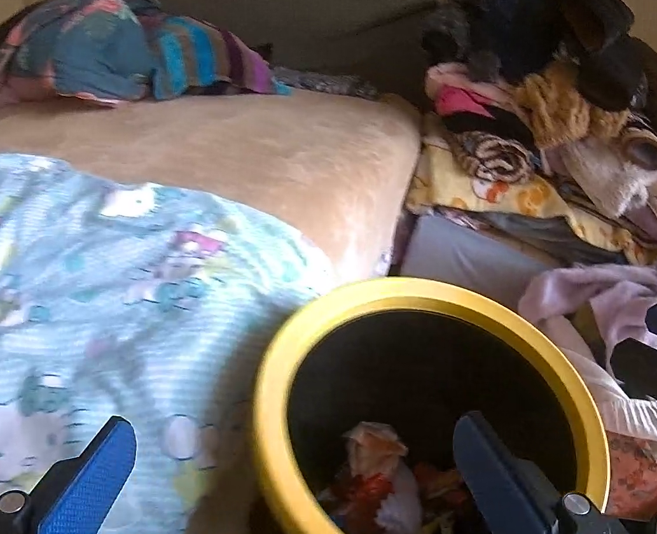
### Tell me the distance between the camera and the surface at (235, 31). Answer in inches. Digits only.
56.0

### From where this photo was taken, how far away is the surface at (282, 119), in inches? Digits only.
33.9

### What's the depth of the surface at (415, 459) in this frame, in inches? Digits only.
15.4

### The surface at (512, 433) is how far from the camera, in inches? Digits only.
12.6

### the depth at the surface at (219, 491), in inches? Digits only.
8.6

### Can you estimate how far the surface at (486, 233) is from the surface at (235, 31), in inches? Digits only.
50.7

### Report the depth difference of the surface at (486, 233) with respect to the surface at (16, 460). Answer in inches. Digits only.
31.8

